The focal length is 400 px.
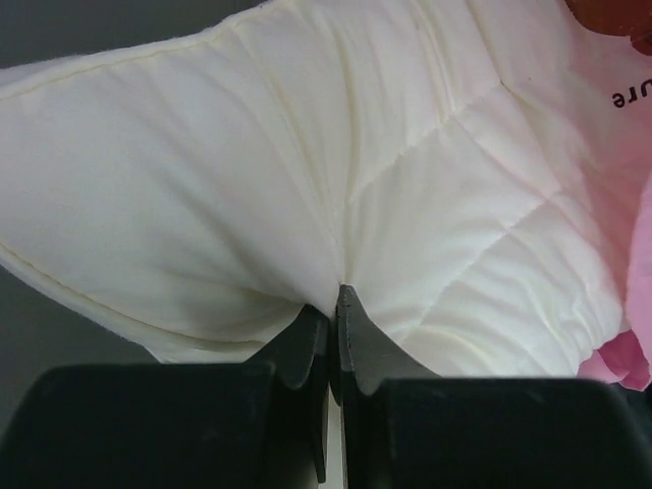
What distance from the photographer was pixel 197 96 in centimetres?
16.2

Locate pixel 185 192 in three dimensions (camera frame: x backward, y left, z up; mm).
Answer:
(-156, 57, 21)

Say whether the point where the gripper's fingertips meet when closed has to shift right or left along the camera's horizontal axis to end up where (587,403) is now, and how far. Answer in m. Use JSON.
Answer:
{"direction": "right", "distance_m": 0.020}

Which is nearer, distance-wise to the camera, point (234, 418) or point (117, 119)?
point (234, 418)

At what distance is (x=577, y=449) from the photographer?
0.029m

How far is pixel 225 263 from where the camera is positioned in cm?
16.1

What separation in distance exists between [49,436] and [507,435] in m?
0.036

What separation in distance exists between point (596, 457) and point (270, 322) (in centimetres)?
14.5

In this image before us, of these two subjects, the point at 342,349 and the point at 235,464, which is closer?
the point at 235,464

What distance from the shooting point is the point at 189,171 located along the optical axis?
15.6cm

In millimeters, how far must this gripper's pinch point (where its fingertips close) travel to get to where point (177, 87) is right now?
105

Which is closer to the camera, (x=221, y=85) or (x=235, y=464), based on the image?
(x=235, y=464)

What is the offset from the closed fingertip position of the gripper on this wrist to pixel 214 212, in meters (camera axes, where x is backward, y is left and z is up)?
(-0.009, 0.048, 0.032)

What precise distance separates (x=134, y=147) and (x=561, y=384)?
0.524ft

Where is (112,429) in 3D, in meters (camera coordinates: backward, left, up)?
(-0.031, 0.017, -0.015)

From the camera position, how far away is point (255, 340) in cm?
16.6

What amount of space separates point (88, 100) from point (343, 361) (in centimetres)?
13.9

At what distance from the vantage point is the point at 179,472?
1.14 inches

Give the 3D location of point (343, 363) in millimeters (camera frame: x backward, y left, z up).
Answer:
(-80, -2, -24)

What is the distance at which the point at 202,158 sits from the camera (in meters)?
0.158

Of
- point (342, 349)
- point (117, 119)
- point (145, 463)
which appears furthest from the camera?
point (117, 119)

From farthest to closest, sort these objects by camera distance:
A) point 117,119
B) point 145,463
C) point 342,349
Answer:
point 117,119, point 342,349, point 145,463

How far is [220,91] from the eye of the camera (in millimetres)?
167

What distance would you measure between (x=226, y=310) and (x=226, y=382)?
5.33 inches

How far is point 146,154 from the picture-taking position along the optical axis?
0.152 m
